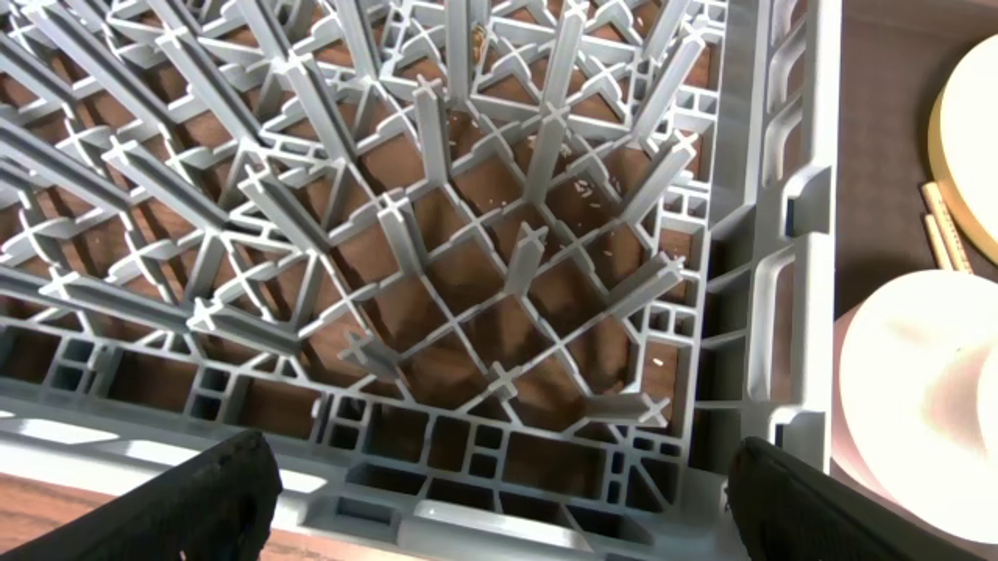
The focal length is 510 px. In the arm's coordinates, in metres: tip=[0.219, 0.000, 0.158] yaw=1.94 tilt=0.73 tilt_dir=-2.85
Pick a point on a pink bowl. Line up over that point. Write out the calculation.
Pink bowl: at (920, 388)
Spot straight below the gripper: (477, 437)
Offset right in the image ≈ 0.179 m
Offset up in the image ≈ 0.021 m
Image right, in the arm's axes = (cos(yaw), sin(yaw)) = (cos(1.94), sin(1.94)) = (-0.361, 0.933)
Image up, in the arm's axes = (-sin(yaw), cos(yaw)) = (-0.933, -0.361)
Move = offset right × image right + offset up × image up = 0.179 × (-0.361, 0.933) + 0.021 × (-0.933, -0.361) = (-0.084, 0.159) m
Goal = tip + move = (0.219, 0.000) + (-0.084, 0.159) = (0.135, 0.159) m
Distance to move = √((-0.084)² + 0.159²) = 0.180 m
Lined up already (within 0.02 m)? 0.180 ≥ 0.02, so no
